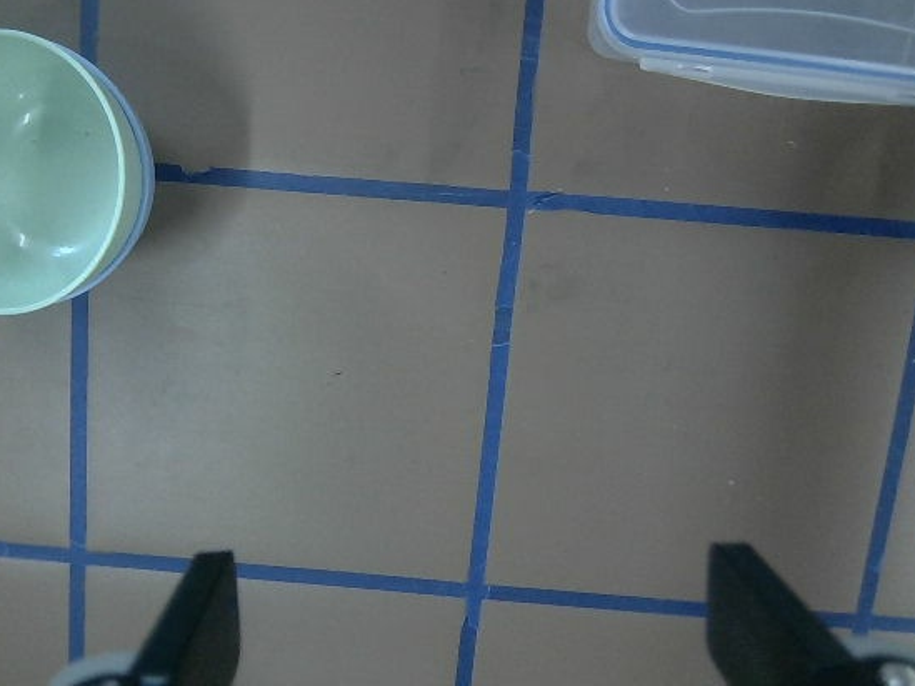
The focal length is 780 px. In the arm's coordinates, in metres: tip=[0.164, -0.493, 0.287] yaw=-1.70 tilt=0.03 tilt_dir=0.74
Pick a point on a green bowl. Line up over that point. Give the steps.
Green bowl: pixel (12, 169)
Going straight down, the gripper lands at: (445, 340)
Offset right in the picture ≈ -0.240 m
Offset up in the picture ≈ 0.104 m
Picture right, in the arm's axes = (cos(yaw), sin(yaw)) = (cos(-1.70), sin(-1.70)) = (-0.129, -0.992)
Picture up, in the arm's axes = (-sin(yaw), cos(yaw)) = (0.992, -0.129)
Move = offset right * picture right + offset up * picture up = -0.240 * (-0.129, -0.992) + 0.104 * (0.992, -0.129) = (0.134, 0.225) m
New position = tip + move = (0.164, -0.493) + (0.134, 0.225) = (0.298, -0.268) m
Length of the move = sqrt(0.134^2 + 0.225^2) = 0.262 m
Lined up to begin with (within 0.02 m)? 0.262 >= 0.02, so no
